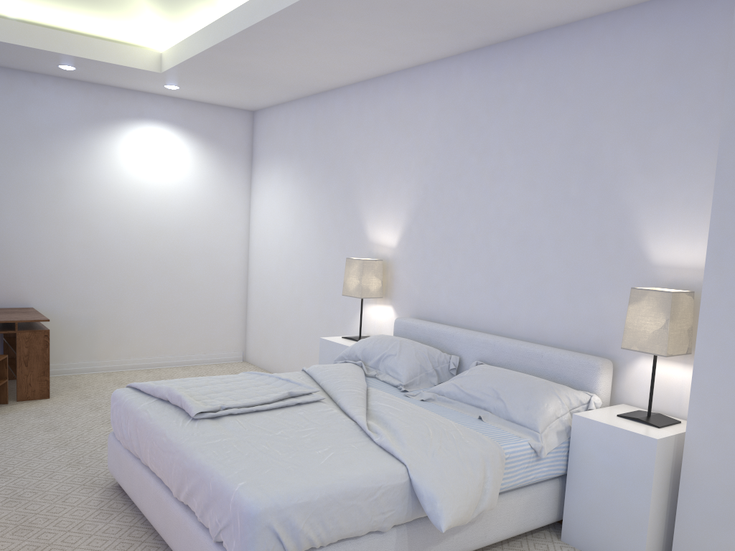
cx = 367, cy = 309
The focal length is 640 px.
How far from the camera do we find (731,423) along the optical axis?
2420 mm

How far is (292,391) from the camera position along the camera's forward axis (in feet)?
10.1

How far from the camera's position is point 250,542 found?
6.47 ft

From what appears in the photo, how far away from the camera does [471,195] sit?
3.90m

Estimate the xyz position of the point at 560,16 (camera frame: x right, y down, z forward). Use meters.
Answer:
(0.98, -1.49, 3.22)

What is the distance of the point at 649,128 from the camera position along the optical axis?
2.97 metres

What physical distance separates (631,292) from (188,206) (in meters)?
4.38

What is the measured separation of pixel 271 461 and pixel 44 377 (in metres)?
3.20

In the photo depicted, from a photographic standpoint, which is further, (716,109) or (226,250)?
(226,250)

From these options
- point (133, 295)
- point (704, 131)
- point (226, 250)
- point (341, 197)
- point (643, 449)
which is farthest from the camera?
point (226, 250)

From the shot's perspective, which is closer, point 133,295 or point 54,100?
point 54,100

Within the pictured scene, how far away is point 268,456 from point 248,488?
0.28 meters

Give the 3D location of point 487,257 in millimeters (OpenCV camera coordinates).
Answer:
(717, -310, 3812)

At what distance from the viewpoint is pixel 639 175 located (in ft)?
9.90

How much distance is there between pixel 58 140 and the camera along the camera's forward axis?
5276mm

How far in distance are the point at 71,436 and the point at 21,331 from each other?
112 centimetres

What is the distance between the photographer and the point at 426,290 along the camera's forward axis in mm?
4253

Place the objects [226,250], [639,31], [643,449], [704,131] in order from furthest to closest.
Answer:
[226,250] → [639,31] → [704,131] → [643,449]

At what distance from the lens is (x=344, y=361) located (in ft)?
13.2

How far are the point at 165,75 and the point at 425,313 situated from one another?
9.15ft

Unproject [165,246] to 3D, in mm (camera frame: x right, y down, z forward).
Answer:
(-1878, -588, 5908)

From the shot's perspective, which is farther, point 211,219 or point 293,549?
point 211,219

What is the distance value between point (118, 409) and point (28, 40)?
2880 mm
